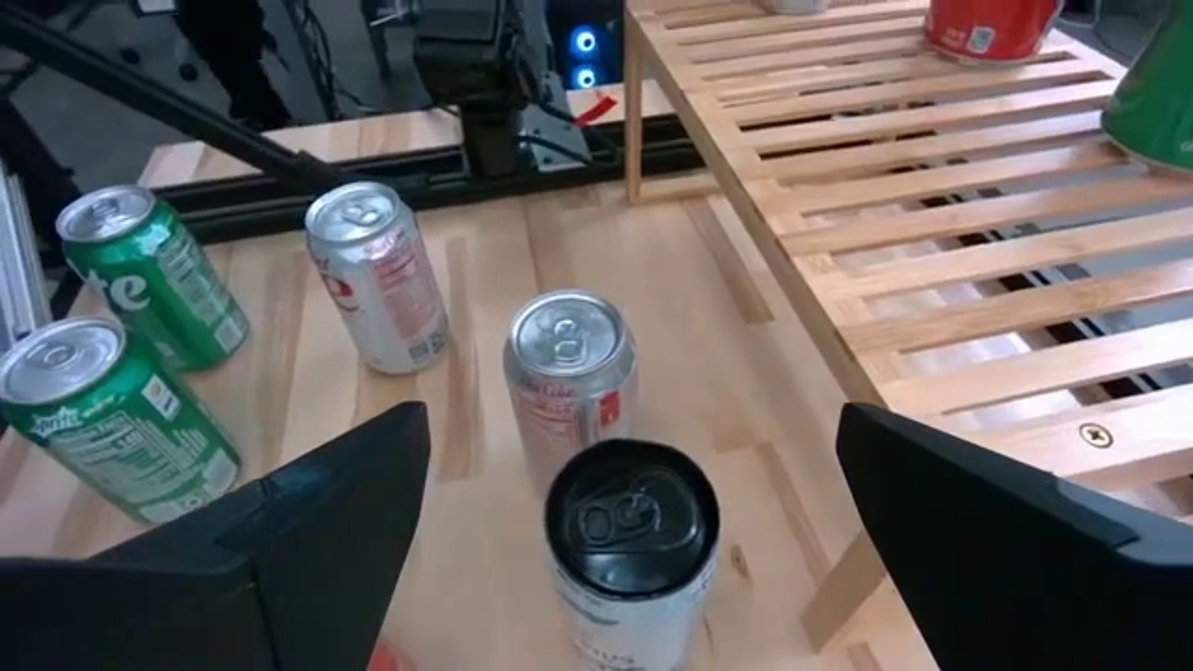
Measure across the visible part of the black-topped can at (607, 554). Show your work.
Real size ≈ 5.0 cm
Opposite edges: (548, 554), (718, 554)
Size in the image = 718 - 548 = 170 px
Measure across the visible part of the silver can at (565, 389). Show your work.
Real size ≈ 6.1 cm
Opposite edges: (511, 403), (634, 373)
Size in the image = sqrt((634 - 511)^2 + (403 - 373)^2) = 127 px
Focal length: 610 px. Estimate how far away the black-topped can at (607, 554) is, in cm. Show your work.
Distance from the camera = focal length * real size / size in the image = 610 * 5.0 / 170 = 17.9 cm
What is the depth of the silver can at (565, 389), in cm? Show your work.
Distance from the camera = focal length * real size / size in the image = 610 * 6.1 / 127 = 29.3 cm
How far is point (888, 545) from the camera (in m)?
0.093
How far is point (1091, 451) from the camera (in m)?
0.183
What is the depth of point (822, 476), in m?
0.363
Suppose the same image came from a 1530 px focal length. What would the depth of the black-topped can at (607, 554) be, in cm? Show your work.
Distance from the camera = focal length * real size / size in the image = 1530 * 5.0 / 170 = 45.0 cm
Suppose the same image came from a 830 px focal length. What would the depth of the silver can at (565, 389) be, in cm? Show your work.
Distance from the camera = focal length * real size / size in the image = 830 * 6.1 / 127 = 39.9 cm
